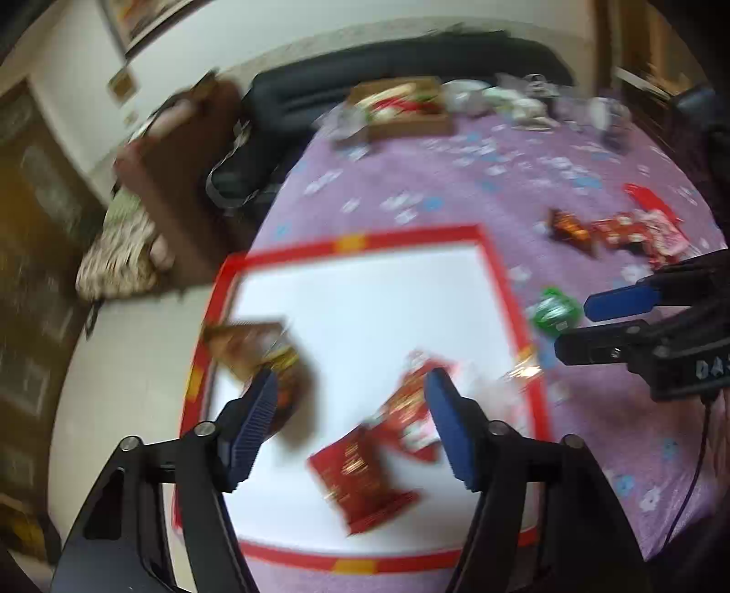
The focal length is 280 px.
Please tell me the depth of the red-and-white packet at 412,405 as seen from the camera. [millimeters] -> 161 millimeters.
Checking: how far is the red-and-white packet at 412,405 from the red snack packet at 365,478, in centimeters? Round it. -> 5 centimeters.
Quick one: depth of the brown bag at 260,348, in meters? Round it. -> 0.19 meters.
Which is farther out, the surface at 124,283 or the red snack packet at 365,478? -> The surface at 124,283.
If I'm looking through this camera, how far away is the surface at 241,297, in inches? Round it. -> 11 inches.
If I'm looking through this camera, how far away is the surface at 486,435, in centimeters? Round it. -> 7 centimeters.
